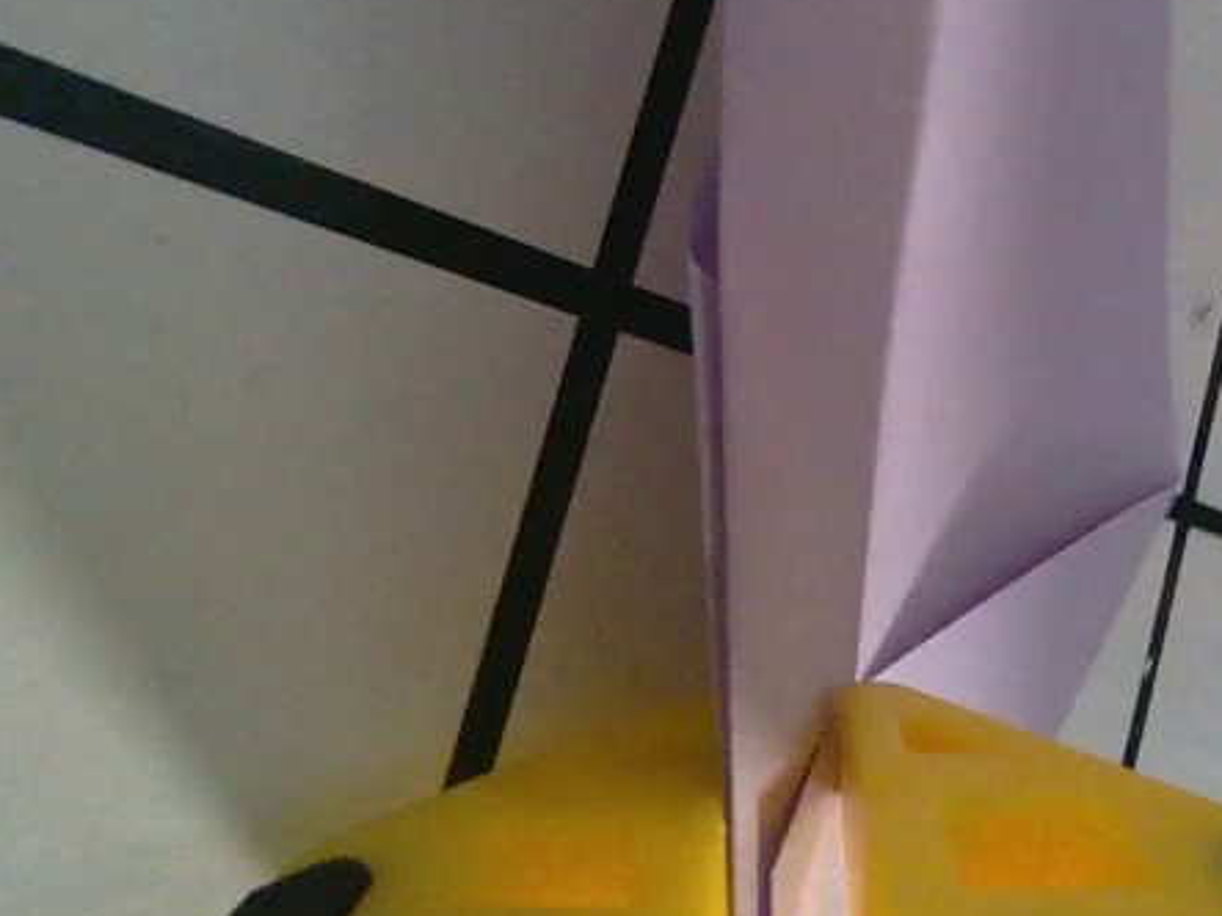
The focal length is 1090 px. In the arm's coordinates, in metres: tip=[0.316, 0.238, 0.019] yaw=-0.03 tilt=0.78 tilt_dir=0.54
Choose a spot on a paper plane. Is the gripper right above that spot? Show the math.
Paper plane: pixel (947, 169)
Where the gripper would land: (790, 747)
Error right in the image: about 0.025 m
Error up in the image: about 0.050 m
Image right, in the arm's axes = (cos(yaw), sin(yaw)) = (cos(-0.03), sin(-0.03)) = (1.000, -0.030)
Image up, in the arm's axes = (-sin(yaw), cos(yaw)) = (0.030, 1.000)
Move = error right * image right + error up * image up = 0.025 * (1.000, -0.030) + 0.050 * (0.030, 1.000) = (0.027, 0.049) m
Target = tip + move = (0.316, 0.238) + (0.027, 0.049) = (0.343, 0.287) m
Distance to move = sqrt(0.027^2 + 0.049^2) = 0.056 m
Lined up (within 0.02 m)? 0.056 >= 0.02, so no
